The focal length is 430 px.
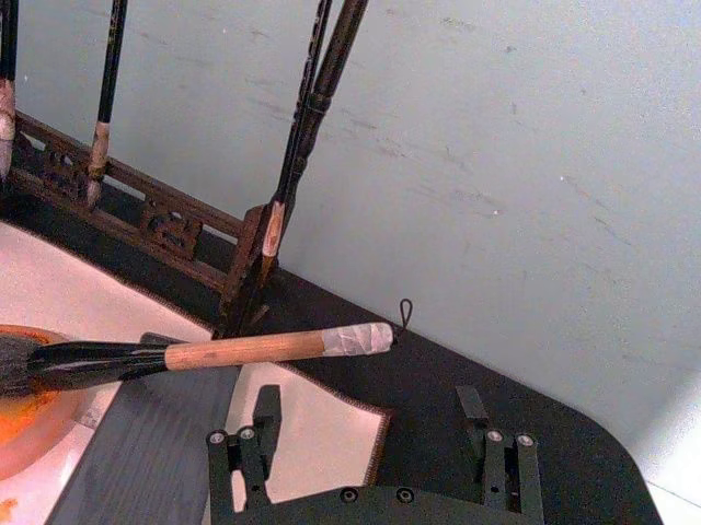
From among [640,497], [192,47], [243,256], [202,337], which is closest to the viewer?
[243,256]

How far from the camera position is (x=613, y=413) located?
45.4 centimetres

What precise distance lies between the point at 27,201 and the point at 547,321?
525 mm

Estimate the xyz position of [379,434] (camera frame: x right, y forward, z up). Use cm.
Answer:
(2.4, 32.2, -12.9)

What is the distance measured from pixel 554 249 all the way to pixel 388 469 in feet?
0.845

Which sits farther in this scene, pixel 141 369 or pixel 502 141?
pixel 502 141

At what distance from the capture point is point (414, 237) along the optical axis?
44.6cm

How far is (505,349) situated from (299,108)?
341 mm

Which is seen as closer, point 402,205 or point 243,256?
point 243,256

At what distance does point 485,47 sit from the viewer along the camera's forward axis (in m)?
0.369

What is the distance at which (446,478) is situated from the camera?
313 millimetres

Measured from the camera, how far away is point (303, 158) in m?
0.275

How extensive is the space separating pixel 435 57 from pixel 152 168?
33.8 centimetres

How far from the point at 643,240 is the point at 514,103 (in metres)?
0.172

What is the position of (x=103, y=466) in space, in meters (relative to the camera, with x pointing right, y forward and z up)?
(-0.112, 0.196, -0.094)

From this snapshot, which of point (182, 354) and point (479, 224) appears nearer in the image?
point (182, 354)

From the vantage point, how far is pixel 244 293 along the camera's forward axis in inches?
11.79

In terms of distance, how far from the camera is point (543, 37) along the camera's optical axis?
355 mm

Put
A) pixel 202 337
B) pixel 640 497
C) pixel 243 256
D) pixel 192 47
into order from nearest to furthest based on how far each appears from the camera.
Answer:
pixel 243 256 < pixel 202 337 < pixel 640 497 < pixel 192 47

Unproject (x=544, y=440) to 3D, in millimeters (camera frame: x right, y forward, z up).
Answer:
(179, 389, -162)

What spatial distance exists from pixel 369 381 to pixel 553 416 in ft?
0.649

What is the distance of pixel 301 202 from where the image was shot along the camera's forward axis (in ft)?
1.528

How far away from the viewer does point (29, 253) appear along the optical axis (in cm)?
35.9
